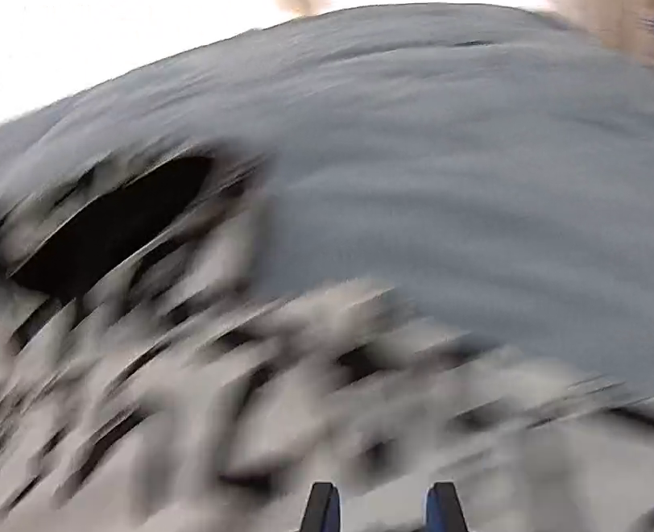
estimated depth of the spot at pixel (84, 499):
7.8 inches.
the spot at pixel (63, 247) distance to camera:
13.3 inches.
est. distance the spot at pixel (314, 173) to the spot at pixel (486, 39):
17.6 inches.
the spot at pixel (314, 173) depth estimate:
16.4 inches.
